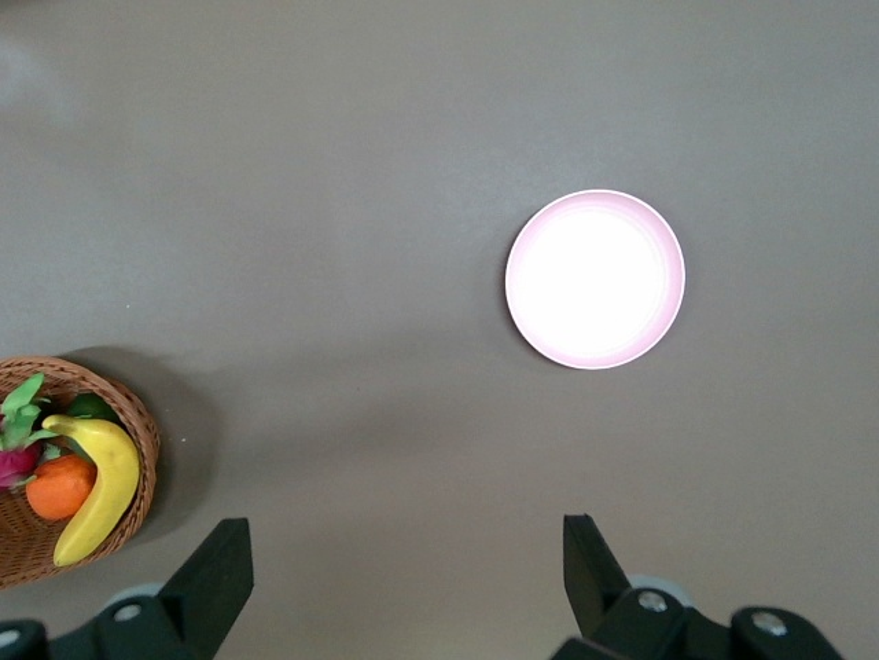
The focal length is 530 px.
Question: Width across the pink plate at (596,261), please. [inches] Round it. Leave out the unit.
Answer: 8

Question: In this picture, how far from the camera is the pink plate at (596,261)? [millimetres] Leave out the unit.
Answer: 592

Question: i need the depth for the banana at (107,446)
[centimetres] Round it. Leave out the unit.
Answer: 53

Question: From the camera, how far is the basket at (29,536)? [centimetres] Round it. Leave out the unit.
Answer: 62

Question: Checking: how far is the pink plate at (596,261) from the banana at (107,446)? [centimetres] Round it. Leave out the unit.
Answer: 55

